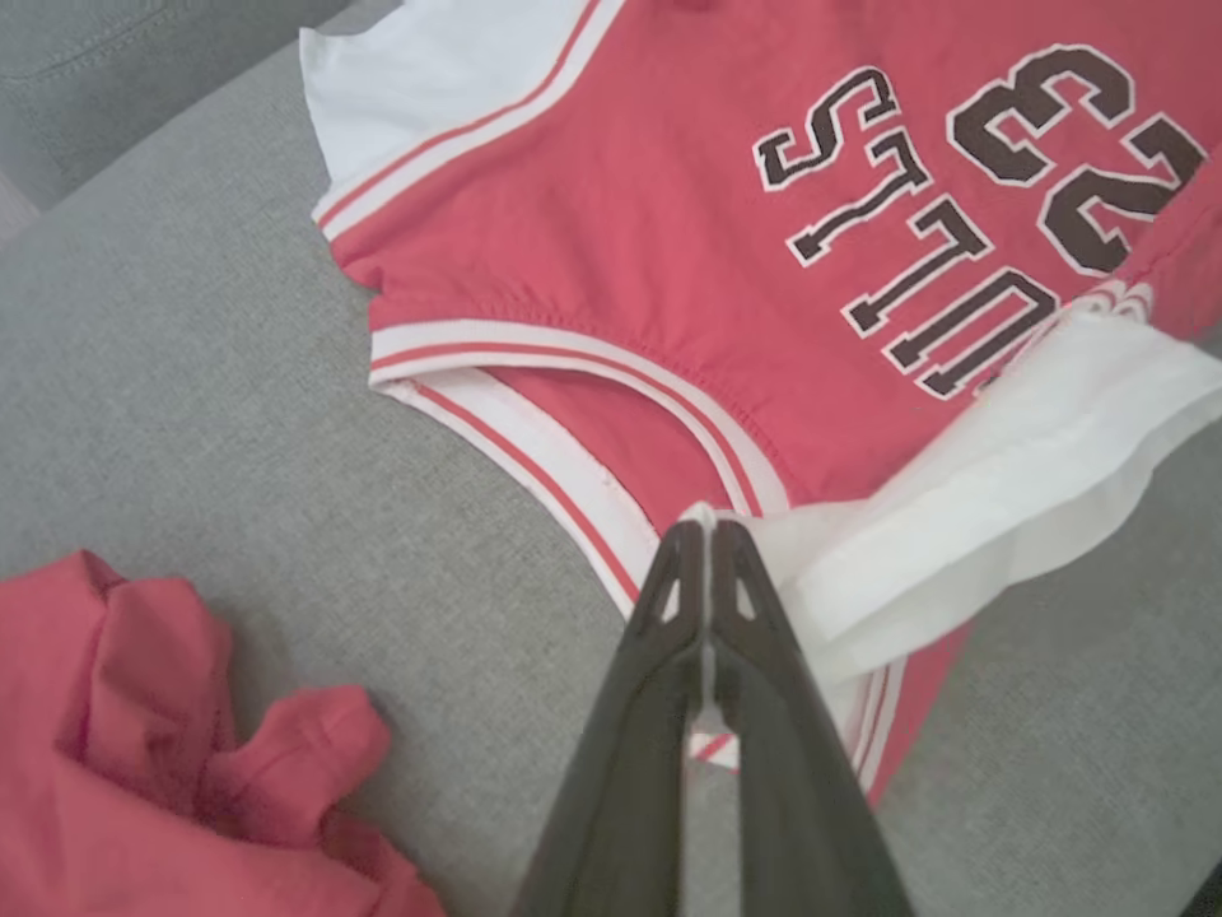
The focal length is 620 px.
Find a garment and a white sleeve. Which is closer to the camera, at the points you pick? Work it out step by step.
Garment: pixel (719, 220), depth ≈ 21.3 cm
White sleeve: pixel (453, 59), depth ≈ 24.8 cm
Compare the depths: 21.3 < 24.8
Answer: garment
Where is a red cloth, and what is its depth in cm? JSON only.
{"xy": [85, 804], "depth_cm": 12.3}
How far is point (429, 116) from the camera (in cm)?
23.2
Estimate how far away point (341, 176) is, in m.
0.227
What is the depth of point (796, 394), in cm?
19.9
